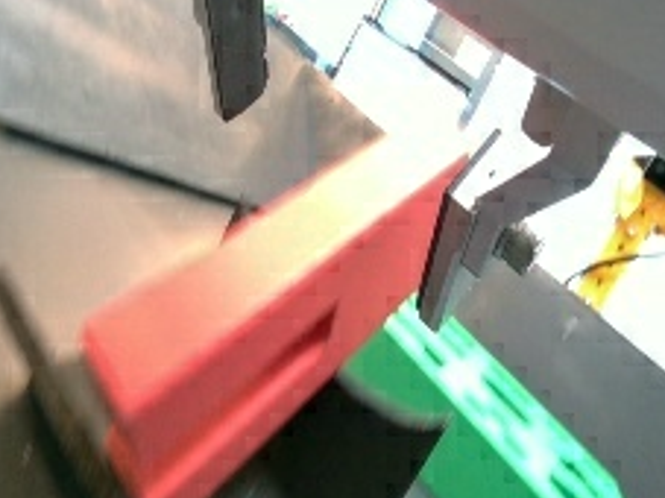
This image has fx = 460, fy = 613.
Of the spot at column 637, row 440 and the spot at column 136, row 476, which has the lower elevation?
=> the spot at column 136, row 476
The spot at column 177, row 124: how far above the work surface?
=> around 0.036m
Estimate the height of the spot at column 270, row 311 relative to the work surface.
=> around 0.081m
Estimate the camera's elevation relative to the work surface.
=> around 0.125m
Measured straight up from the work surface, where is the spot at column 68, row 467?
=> around 0.000m
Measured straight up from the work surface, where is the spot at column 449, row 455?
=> around 0.025m
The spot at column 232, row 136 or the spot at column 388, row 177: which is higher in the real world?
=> the spot at column 388, row 177
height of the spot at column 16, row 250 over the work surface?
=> around 0.000m
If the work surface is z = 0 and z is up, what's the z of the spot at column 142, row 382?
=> around 0.063m
